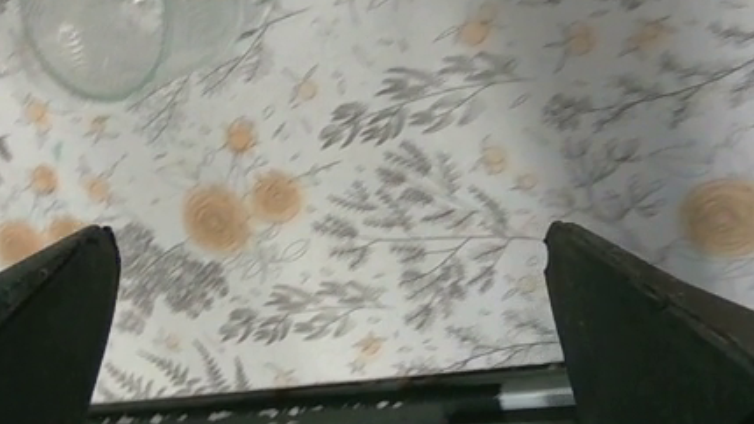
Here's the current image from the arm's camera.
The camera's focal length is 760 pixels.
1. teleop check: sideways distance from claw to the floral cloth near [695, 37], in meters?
right by 0.16 m
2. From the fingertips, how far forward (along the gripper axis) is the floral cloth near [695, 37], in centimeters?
16 cm
